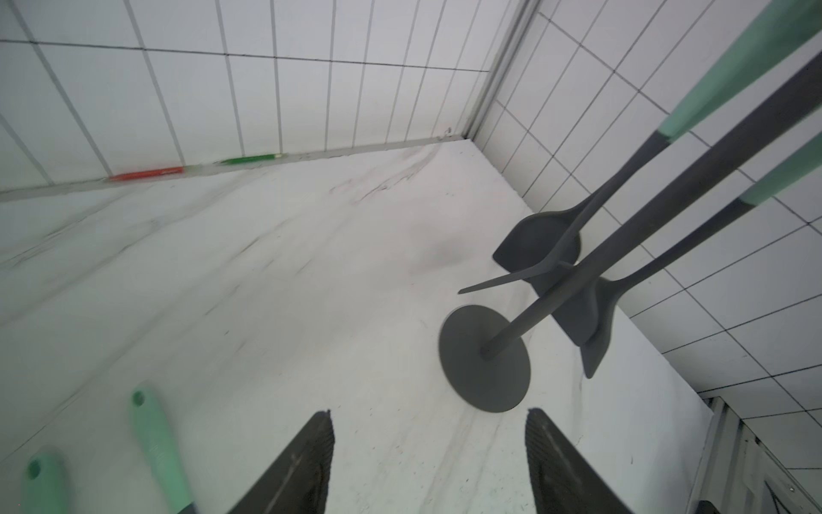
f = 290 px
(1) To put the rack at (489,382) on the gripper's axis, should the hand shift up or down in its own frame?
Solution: down
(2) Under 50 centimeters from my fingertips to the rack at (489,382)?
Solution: yes
